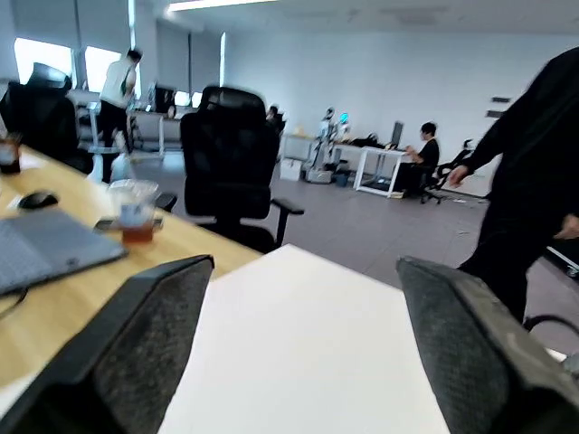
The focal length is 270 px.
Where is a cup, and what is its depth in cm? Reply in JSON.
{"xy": [133, 194], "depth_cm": 57.8}
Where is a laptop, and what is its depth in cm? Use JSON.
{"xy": [37, 257], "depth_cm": 48.2}
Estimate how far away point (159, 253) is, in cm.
56.6
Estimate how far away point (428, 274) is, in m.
0.077
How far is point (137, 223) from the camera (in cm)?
59.4
